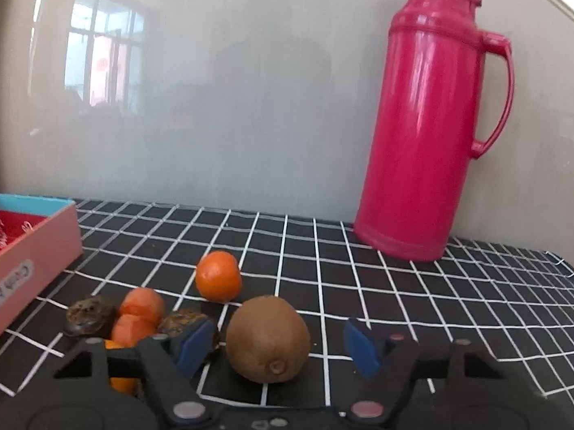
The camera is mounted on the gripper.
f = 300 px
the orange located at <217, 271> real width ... 4 centimeters.
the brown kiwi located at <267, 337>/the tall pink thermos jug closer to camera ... The brown kiwi.
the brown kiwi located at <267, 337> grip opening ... 5 centimeters.
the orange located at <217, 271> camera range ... 23 centimeters.
